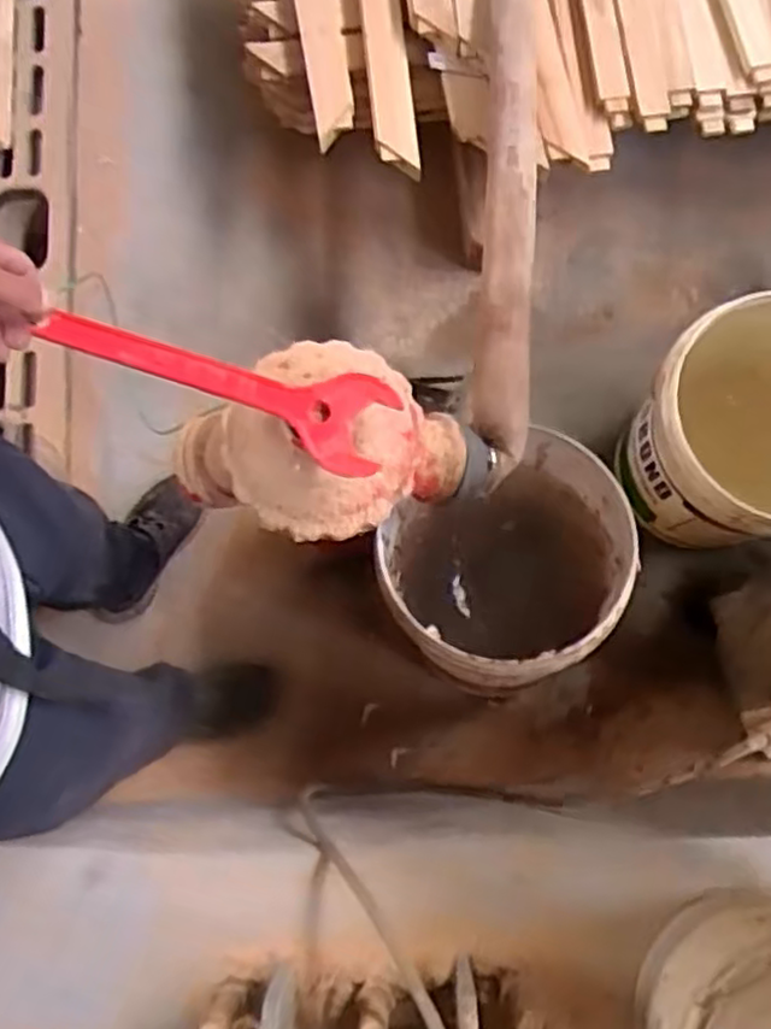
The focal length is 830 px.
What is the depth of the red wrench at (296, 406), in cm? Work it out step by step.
Opposite edges: (46, 316), (378, 467)
Real size across the view ≈ 34.2 cm
Apparent size = sqrt((378 - 46)^2 + (467 - 316)^2) = 365 px
Distance = focal length * real size / apparent size = 830 * 34.2 / 365 = 77.8 cm
